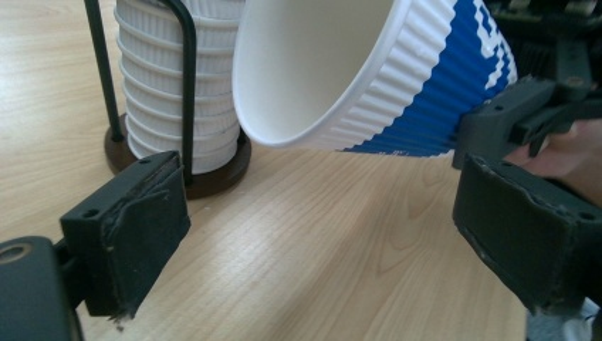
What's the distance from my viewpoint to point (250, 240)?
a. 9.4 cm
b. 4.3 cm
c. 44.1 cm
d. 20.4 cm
d.
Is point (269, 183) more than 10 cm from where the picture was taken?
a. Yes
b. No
a.
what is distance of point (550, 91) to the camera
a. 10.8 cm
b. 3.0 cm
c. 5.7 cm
a.
